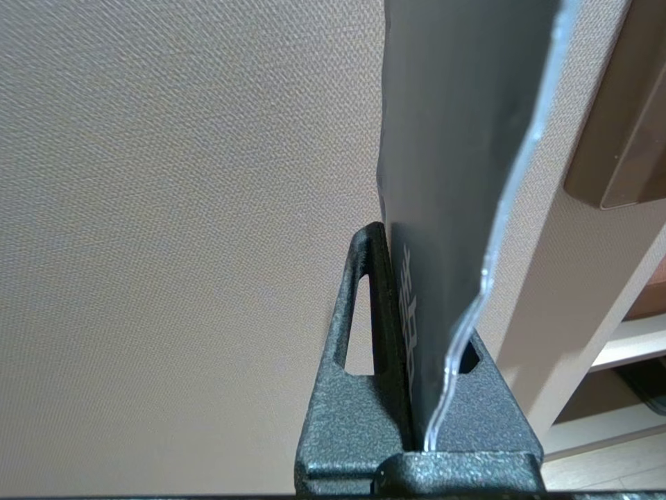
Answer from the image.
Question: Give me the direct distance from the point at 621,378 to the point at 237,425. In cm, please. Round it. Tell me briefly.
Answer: Straight line: 96 centimetres.

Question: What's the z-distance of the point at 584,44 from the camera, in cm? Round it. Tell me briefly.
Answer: Depth: 16 centimetres.

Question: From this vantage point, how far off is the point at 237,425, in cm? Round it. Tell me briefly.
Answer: Roughly 30 centimetres from the viewpoint.

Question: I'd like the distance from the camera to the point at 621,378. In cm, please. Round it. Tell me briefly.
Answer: About 95 centimetres.

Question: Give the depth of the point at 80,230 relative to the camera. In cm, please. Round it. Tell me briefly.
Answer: 17 centimetres from the camera.

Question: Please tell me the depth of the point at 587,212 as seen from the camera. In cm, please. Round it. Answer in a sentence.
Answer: I'd estimate 23 centimetres.

